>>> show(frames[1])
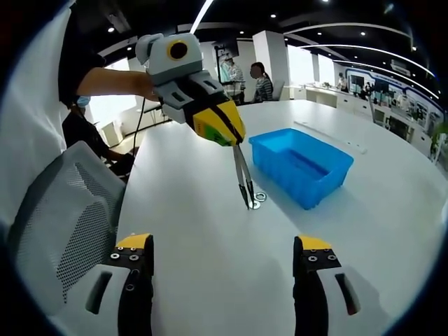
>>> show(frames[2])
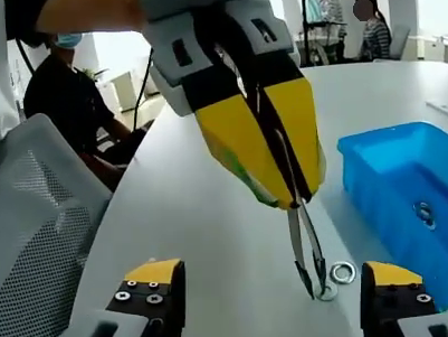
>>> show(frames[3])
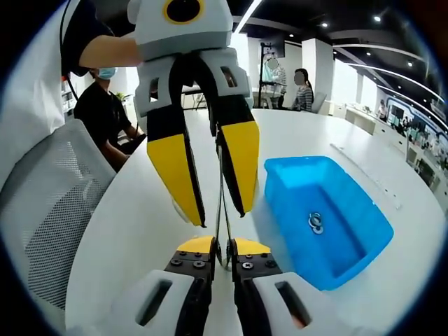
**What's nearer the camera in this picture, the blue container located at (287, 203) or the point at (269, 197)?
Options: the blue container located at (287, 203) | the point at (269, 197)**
the blue container located at (287, 203)

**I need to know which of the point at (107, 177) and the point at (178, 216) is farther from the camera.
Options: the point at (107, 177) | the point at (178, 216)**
the point at (107, 177)

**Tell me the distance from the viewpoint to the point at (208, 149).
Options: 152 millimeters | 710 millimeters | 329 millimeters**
329 millimeters

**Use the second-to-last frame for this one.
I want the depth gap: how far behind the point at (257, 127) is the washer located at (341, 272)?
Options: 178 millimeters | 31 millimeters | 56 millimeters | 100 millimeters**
56 millimeters

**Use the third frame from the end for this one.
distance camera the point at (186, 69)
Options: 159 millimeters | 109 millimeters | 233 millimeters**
159 millimeters

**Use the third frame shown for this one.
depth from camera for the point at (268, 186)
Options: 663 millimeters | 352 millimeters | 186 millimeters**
186 millimeters

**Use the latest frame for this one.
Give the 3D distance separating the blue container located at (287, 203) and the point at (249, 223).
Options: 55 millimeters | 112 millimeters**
55 millimeters

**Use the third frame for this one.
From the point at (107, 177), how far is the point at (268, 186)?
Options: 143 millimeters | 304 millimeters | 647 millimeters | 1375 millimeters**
304 millimeters

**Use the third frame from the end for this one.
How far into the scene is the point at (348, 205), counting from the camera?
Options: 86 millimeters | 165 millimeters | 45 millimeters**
165 millimeters

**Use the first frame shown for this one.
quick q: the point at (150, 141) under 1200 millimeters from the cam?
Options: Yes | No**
Yes

